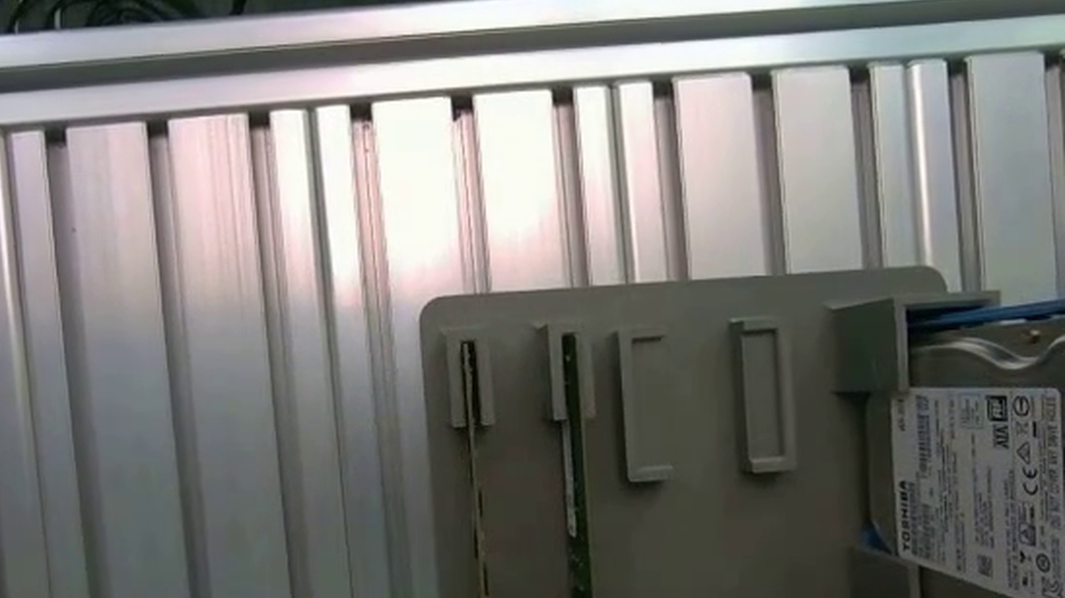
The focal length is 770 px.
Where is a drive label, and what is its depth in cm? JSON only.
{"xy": [976, 453], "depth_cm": 23.1}
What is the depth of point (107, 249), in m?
0.296
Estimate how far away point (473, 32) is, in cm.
29.7
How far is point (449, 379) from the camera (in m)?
0.279
